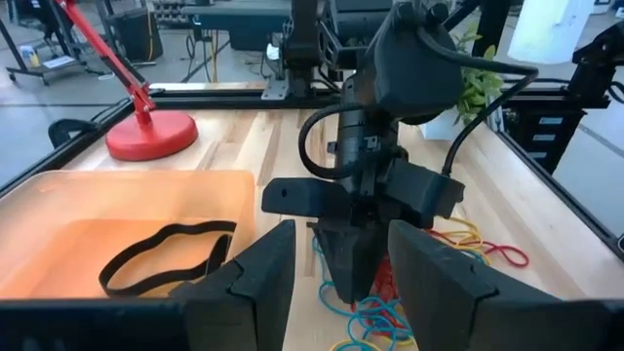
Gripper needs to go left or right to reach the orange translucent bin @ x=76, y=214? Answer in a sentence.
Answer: With respect to the fingers, the orange translucent bin @ x=76, y=214 is located on the left.
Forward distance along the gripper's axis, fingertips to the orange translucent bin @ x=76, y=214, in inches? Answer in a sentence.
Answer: The forward offset of the orange translucent bin @ x=76, y=214 from the gripper's fingertips along the gripper's pointing direction is 9.6 inches.
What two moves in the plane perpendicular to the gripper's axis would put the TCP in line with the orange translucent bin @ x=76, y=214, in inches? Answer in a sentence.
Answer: In the gripper's frame, pointing the fingers straight at the orange translucent bin @ x=76, y=214 calls for a shift of 11.8 inches left and 4.5 inches down.
